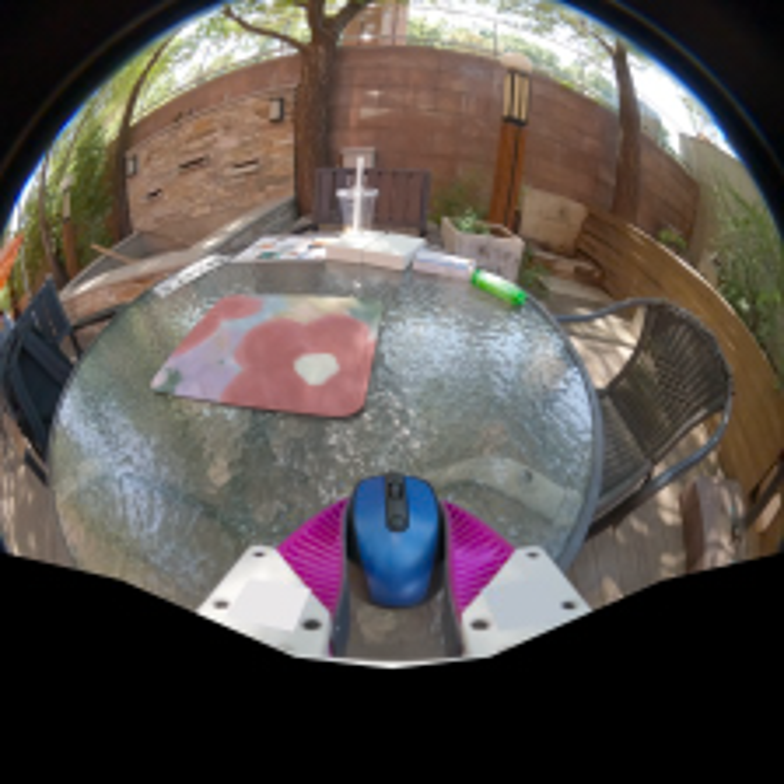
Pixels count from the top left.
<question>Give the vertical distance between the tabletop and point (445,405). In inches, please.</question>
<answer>around 0.0 in</answer>
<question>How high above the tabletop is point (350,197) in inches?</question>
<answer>around 3.9 in</answer>
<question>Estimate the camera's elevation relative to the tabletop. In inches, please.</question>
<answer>around 8.1 in</answer>
